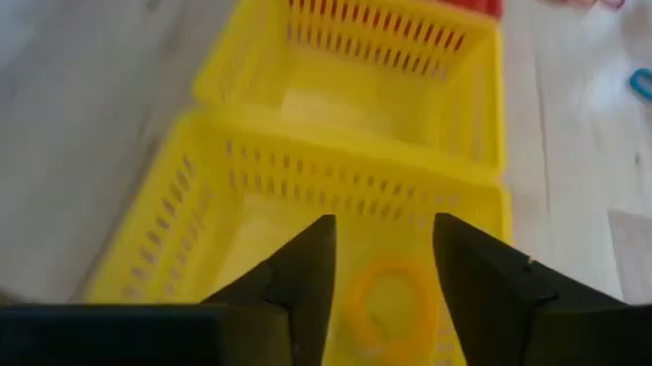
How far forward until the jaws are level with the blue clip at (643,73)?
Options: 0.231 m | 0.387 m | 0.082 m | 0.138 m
0.231 m
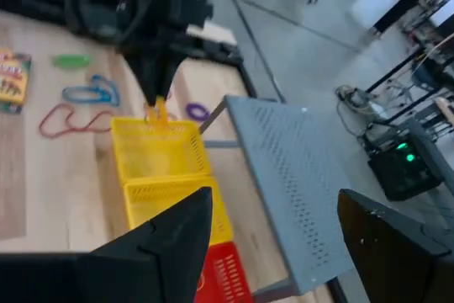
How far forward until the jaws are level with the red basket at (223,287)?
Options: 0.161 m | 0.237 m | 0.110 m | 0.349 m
0.237 m
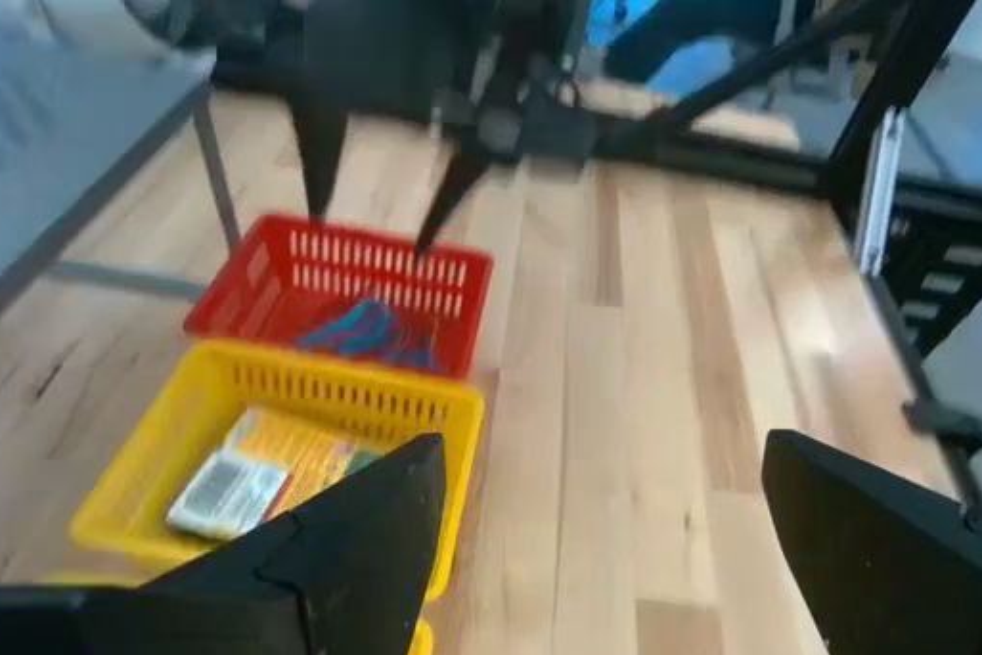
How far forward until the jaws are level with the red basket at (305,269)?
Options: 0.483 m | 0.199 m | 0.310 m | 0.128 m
0.310 m
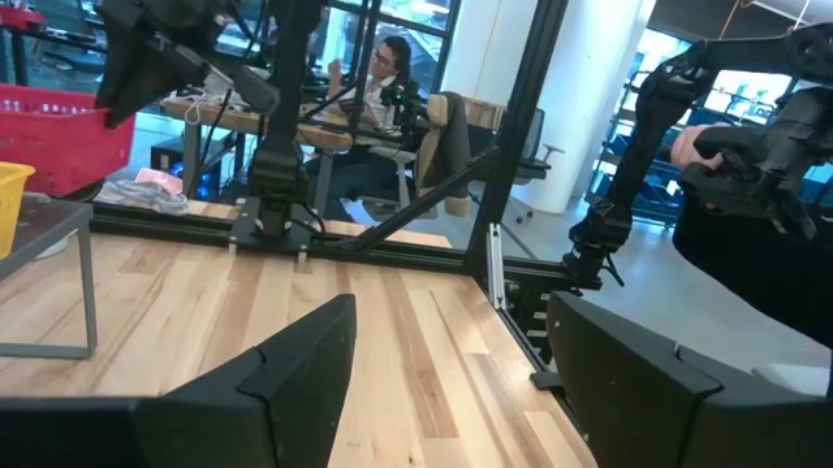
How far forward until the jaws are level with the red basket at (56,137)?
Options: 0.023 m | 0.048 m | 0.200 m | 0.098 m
0.200 m
